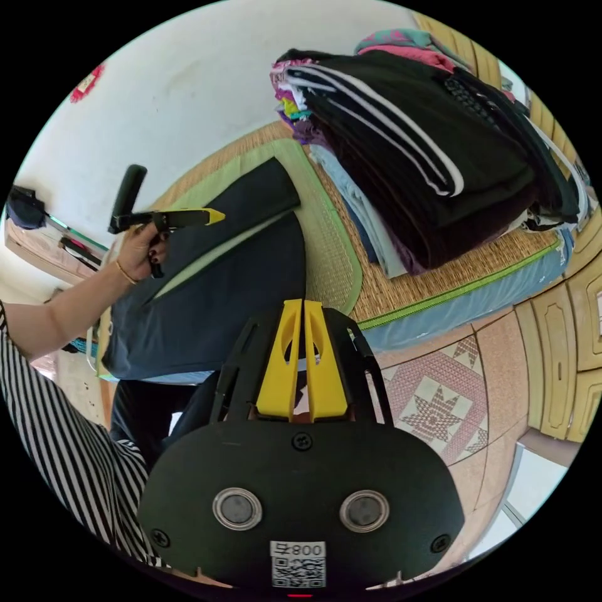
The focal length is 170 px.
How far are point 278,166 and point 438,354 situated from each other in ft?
3.319

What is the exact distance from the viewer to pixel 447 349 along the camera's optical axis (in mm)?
669

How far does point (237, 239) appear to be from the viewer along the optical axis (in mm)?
394

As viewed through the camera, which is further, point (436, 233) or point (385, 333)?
point (385, 333)

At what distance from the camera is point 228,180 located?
500mm

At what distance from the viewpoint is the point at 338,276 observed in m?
0.288

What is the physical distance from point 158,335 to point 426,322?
26.01 inches

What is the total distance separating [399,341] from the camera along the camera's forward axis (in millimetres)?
299

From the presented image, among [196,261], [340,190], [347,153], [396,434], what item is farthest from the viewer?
[196,261]

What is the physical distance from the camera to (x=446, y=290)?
8.91 inches

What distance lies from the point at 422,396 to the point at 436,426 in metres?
0.198

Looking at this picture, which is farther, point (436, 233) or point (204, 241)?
point (204, 241)

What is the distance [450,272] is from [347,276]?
18.3 centimetres

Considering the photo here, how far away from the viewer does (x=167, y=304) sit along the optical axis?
16.89 inches

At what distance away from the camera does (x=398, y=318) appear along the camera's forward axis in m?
0.242

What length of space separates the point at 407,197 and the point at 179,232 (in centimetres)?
69.3

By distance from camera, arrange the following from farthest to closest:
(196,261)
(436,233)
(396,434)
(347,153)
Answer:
(196,261), (347,153), (436,233), (396,434)

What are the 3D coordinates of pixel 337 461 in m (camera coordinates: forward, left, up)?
(0.039, -0.010, -0.046)

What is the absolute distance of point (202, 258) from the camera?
42.8 centimetres

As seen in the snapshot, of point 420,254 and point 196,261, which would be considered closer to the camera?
point 420,254

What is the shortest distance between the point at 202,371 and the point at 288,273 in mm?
281

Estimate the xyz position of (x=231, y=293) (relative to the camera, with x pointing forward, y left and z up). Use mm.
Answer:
(351, 153, 30)

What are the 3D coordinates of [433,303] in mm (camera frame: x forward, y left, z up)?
(229, -203, 6)
